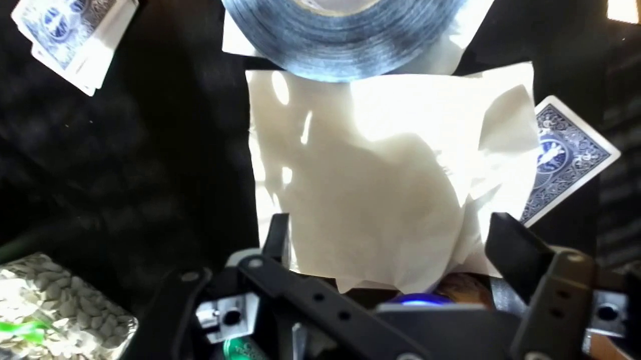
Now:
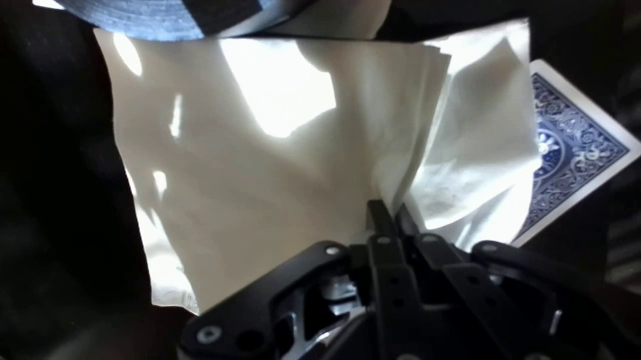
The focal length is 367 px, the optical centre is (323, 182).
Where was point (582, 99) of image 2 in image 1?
[578, 120]
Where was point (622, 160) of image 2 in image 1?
[606, 161]
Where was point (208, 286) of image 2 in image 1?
[306, 248]
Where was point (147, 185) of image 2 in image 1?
[274, 176]
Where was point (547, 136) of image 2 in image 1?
[556, 144]
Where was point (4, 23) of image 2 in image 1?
[190, 61]
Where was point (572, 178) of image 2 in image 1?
[573, 172]
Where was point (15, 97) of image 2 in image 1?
[186, 110]
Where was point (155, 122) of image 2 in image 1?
[288, 129]
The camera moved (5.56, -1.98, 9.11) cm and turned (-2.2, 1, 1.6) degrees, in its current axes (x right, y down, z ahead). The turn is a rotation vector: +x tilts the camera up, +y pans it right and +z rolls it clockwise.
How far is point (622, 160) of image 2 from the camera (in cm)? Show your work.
In image 1: (606, 161)
Lens distortion: small
Corrected for the turn = (606, 161) rotated by (2.2, -1, -1.6) degrees = (596, 139)
Shift in x = 596 - 622 = -26 px
Pixels from centre = 596 - 323 = 273 px
Depth = (focal length * move right - pixels from centre * move ahead) / shift = (367 * 5.56 - 273 * 9.11) / (-26) = (2040.52 - 2487.03) / (-26) = -446.51 / (-26) = 17.2 cm
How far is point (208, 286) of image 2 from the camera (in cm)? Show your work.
In image 1: (306, 248)
Lens distortion: small
Corrected for the turn = (306, 248) rotated by (2.2, -1, -1.6) degrees = (301, 234)
Shift in x = 301 - 208 = 93 px
Pixels from centre = 301 - 323 = -22 px
Depth = (focal length * move right - pixels from centre * move ahead) / shift = (367 * 5.56 - (-22) * 9.11) / 93 = (2040.52 - (-200.42)) / 93 = 2240.94 / 93 = 24.1 cm
